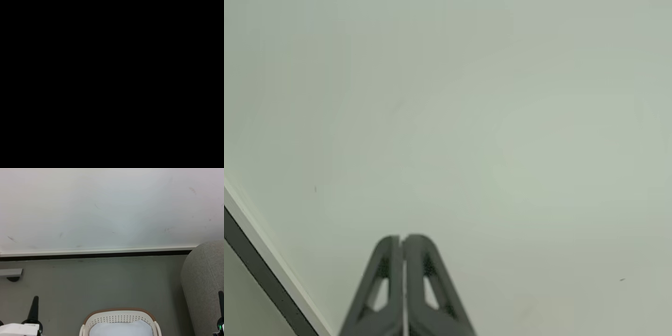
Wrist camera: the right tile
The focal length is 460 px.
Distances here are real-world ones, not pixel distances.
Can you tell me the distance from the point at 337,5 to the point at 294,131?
0.611 feet

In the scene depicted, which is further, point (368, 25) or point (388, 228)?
point (388, 228)

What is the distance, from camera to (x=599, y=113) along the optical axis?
64.8cm

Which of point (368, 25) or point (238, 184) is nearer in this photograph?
point (368, 25)

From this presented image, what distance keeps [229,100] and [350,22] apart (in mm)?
212

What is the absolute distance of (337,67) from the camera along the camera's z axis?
61.9cm

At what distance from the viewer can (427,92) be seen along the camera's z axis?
0.634 m

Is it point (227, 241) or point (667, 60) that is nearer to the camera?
point (667, 60)

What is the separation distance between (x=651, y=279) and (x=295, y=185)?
594 millimetres

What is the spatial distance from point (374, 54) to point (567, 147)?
29.4 centimetres

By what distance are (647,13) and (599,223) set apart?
0.298 meters

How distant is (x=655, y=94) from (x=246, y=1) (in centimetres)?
54.0

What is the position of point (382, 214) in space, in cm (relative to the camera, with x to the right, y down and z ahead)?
(-10.4, 7.4, 72.3)

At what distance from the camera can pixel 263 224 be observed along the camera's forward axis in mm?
737

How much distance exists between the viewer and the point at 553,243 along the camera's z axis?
29.20 inches

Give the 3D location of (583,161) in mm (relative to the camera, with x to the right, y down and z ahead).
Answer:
(191, -8, 680)

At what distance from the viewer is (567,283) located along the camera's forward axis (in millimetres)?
775

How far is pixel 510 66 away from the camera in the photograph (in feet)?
2.034

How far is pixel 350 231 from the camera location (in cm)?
73.9

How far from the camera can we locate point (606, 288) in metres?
0.779

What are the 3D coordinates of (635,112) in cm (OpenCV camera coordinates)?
(24.7, -7.1, 64.8)
